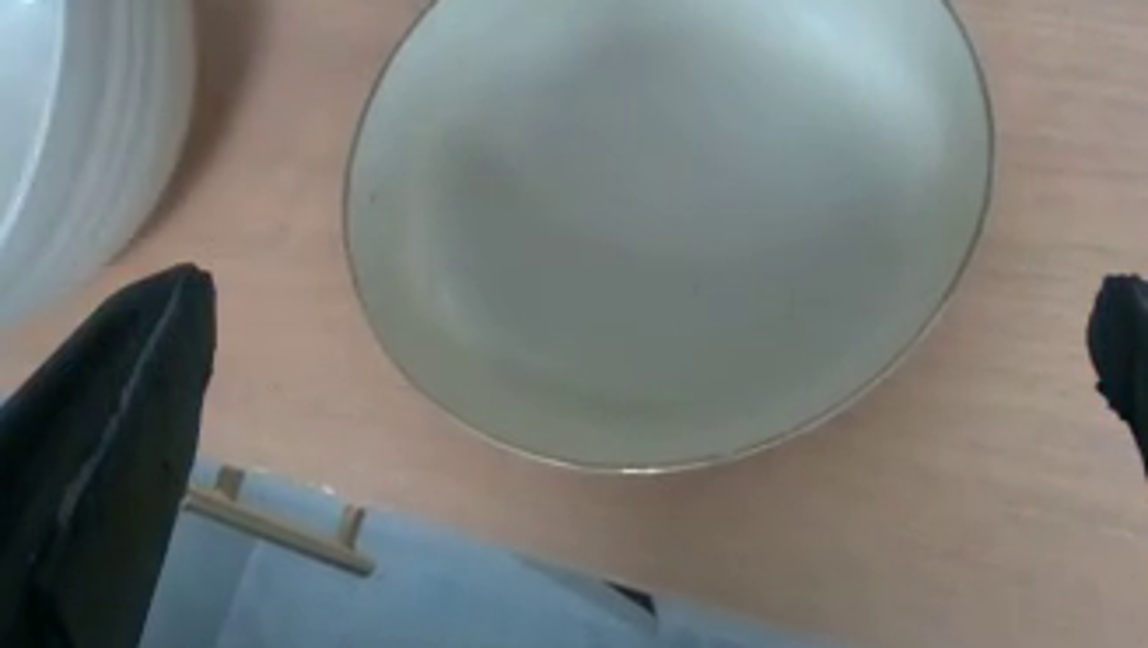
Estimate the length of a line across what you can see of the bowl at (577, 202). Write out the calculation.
Actual span ≈ 13.6 cm
Edges: (352, 259), (983, 101)
Span in the image = sqrt((983 - 352)^2 + (259 - 101)^2) = 650 px
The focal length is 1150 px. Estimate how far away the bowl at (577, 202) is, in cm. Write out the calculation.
Depth = focal length * actual span / span in the image = 1150 * 13.6 / 650 = 24.1 cm
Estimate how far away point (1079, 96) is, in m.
0.23
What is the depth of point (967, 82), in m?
0.23
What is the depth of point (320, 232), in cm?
27.4
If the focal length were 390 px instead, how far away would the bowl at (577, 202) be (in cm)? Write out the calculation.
Depth = focal length * actual span / span in the image = 390 * 13.6 / 650 = 8.2 cm
